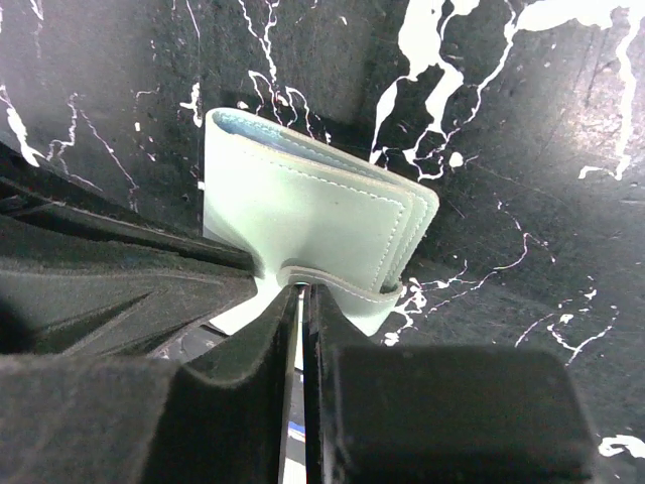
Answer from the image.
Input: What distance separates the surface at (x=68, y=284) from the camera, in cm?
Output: About 11.0cm
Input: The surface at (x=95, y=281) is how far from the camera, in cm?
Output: About 11.2cm
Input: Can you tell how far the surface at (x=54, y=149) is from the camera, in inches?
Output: About 7.0in
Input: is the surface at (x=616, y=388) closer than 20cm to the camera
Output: Yes
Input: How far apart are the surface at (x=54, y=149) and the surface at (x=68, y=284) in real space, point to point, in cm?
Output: About 10.1cm
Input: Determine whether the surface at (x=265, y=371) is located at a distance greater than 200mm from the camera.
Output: No
